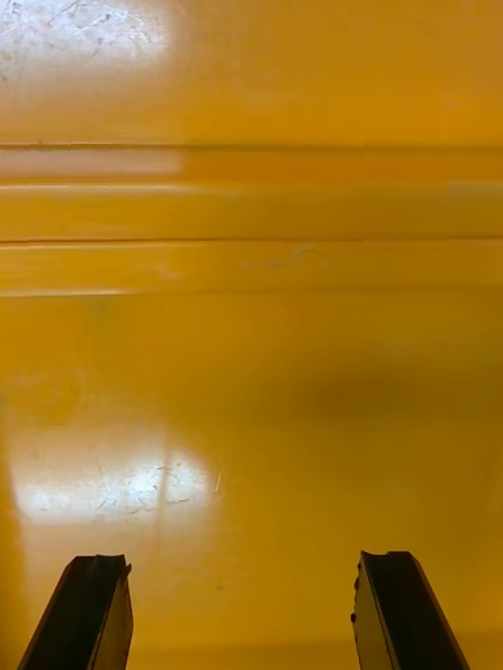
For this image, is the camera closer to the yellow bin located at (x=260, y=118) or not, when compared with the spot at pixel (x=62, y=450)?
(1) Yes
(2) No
1
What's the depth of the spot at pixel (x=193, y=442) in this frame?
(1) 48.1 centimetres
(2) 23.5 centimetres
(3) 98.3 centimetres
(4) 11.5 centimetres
2
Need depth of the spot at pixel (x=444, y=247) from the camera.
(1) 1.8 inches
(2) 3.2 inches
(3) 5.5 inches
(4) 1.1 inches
3
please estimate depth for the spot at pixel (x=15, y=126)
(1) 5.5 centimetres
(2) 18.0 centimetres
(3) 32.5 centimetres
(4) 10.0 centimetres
2
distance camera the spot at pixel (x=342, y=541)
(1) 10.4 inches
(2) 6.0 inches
1
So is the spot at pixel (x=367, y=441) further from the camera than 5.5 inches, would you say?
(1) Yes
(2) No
1
